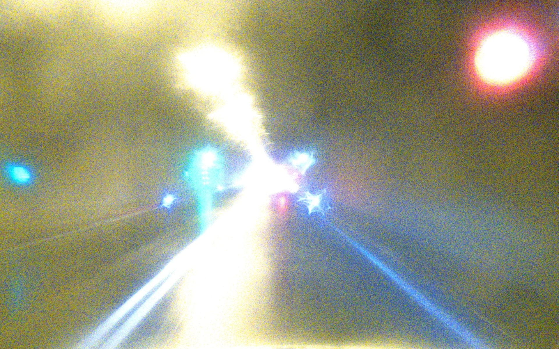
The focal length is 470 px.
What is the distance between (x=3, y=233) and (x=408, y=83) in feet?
34.4

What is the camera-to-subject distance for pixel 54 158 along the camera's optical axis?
1436 centimetres

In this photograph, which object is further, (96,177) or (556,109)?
(96,177)

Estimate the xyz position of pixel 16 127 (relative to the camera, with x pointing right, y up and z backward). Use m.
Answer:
(-7.09, 1.13, -12.47)

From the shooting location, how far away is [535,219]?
21.3ft

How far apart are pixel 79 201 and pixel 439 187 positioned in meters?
12.1

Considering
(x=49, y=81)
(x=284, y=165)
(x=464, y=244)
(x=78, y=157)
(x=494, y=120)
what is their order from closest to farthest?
(x=494, y=120), (x=464, y=244), (x=49, y=81), (x=78, y=157), (x=284, y=165)

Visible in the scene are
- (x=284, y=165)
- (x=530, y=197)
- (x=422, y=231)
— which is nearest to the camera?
(x=530, y=197)

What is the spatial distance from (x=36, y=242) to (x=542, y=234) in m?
9.76

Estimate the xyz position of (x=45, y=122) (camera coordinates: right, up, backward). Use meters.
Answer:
(-7.08, 1.38, -13.94)

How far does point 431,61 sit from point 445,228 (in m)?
3.49

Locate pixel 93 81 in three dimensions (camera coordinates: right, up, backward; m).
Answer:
(-6.53, 2.95, -16.09)

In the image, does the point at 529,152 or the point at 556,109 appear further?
the point at 529,152

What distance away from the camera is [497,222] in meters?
7.42

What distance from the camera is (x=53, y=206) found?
1437 cm

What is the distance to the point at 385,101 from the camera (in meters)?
14.4

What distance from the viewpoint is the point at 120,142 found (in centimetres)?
2045

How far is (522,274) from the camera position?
6357 mm

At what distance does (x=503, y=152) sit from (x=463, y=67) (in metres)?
1.52

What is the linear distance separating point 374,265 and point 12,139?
10025mm

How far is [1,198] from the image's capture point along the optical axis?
37.6ft

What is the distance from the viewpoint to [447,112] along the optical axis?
9.59 metres

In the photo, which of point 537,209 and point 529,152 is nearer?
point 537,209
